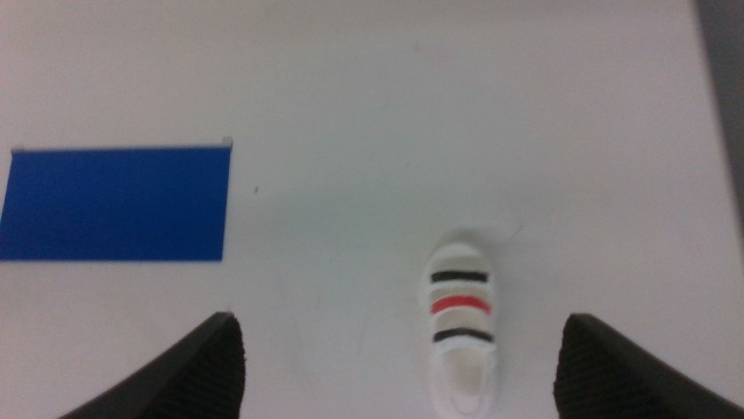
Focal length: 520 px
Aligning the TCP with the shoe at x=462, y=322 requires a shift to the right.
